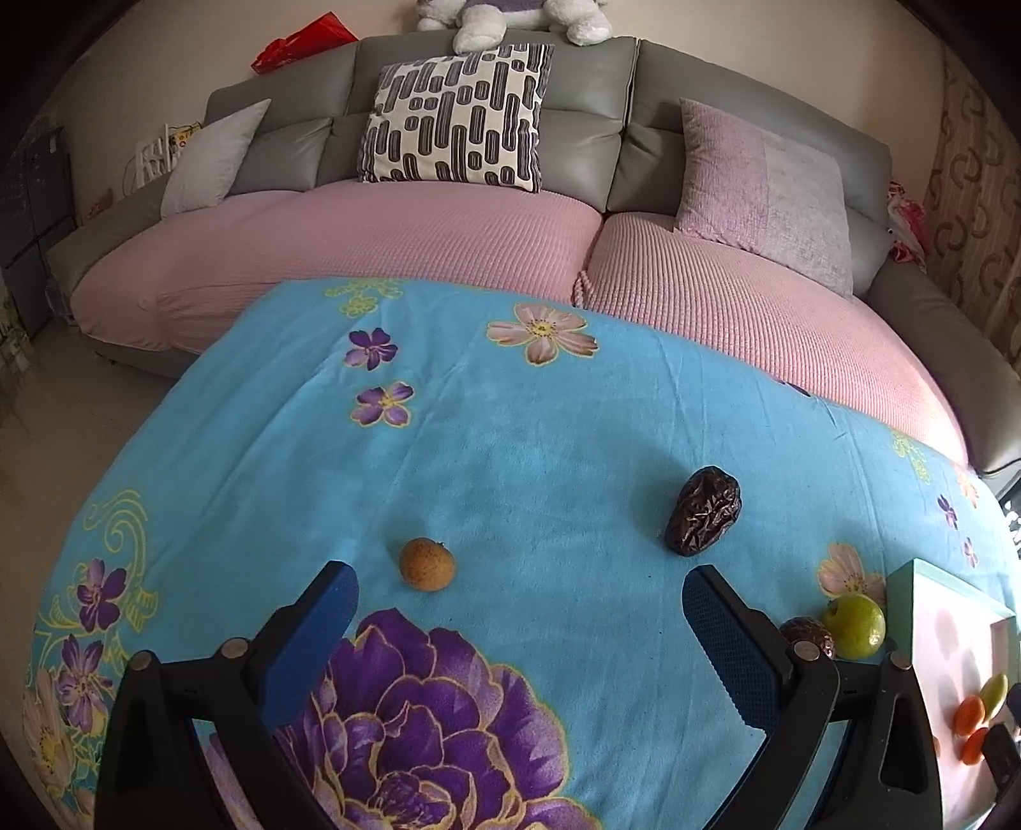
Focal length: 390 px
Can you tell how far the small round brown-orange fruit at column 427, row 563 is from the camera in centimeters? 16.4 cm
From this photo, how wide is the small round brown-orange fruit at column 427, row 563 in centimeters? 2.6 cm
Work out how far the blue flowered cloth is from the camera's viewpoint. Give it in centimeters. 23.2 cm
